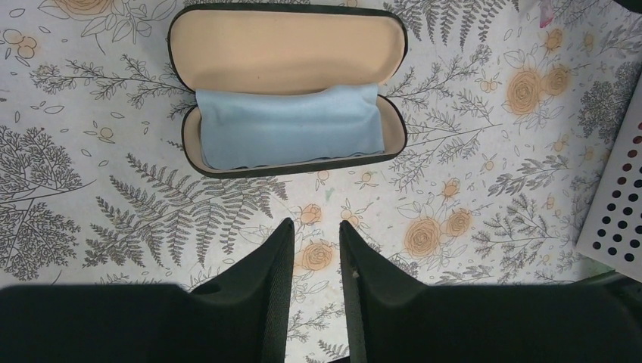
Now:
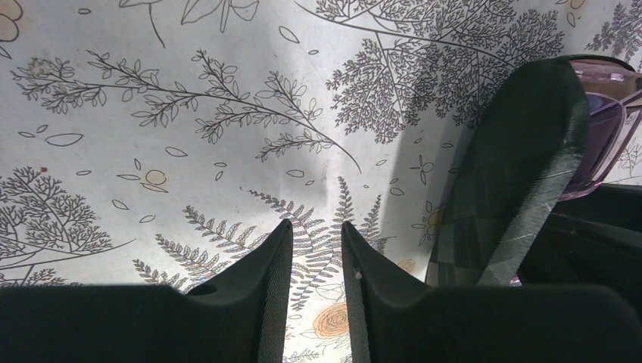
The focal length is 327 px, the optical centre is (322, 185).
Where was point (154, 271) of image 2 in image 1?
[111, 207]
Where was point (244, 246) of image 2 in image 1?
[172, 187]
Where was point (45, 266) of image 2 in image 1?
[40, 200]
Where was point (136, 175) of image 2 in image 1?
[95, 131]
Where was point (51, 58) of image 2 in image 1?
[48, 65]
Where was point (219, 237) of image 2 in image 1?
[153, 178]
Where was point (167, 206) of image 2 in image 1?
[115, 154]
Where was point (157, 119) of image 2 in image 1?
[104, 95]
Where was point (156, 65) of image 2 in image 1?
[101, 64]
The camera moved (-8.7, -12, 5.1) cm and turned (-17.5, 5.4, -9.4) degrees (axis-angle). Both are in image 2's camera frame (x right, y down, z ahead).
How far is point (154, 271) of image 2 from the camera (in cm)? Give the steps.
Match in image 1: (111, 207)
Lens distortion: small
Without the rotation = (111, 207) rotated by (17.5, -5.4, 9.4) degrees = (61, 61)
Shift in y = 61 - 271 = -210 px
Pixels from centre = 61 - 185 = -124 px
Depth = (focal length * move down - pixels from centre * move ahead) / shift = (327 * (-12) - (-124) * 5.1) / (-210) = (-3924 - (-632.4)) / (-210) = -3291.6 / (-210) = 15.7 cm
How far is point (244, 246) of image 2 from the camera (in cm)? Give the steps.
Match in image 1: (172, 187)
Lens distortion: small
Without the rotation = (172, 187) rotated by (17.5, -5.4, 9.4) degrees = (133, 51)
Shift in y = 51 - 246 = -195 px
Pixels from centre = 51 - 185 = -134 px
Depth = (focal length * move down - pixels from centre * move ahead) / shift = (327 * (-12) - (-134) * 5.1) / (-195) = (-3924 - (-683.4)) / (-195) = -3240.6 / (-195) = 16.6 cm
